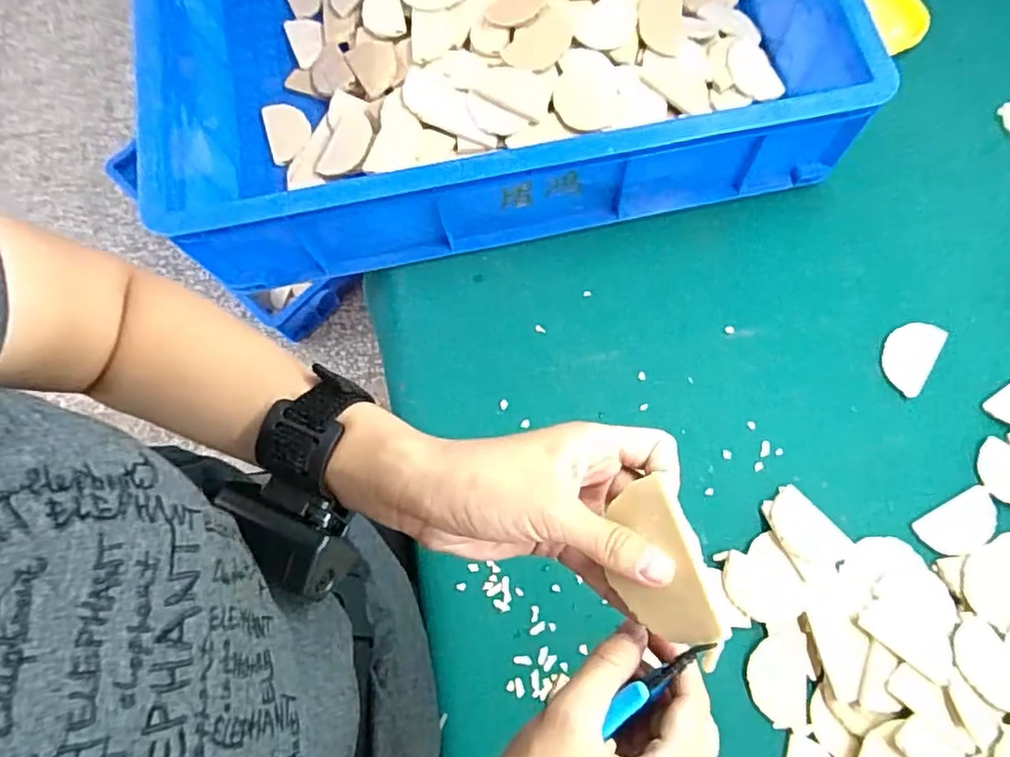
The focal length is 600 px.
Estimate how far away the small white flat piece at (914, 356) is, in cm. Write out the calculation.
Edges: (934, 325), (900, 394)
True span ≈ 7.0 cm
Span in the image = sqrt((934 - 900)^2 + (394 - 325)^2) = 77 px
Depth = focal length * true span / span in the image = 600 * 7.0 / 77 = 54.5 cm
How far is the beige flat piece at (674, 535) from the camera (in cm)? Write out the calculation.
Edges: (634, 479), (686, 645)
True span ≈ 7.3 cm
Span in the image = sqrt((686 - 634)^2 + (645 - 479)^2) = 174 px
Depth = focal length * true span / span in the image = 600 * 7.3 / 174 = 25.2 cm
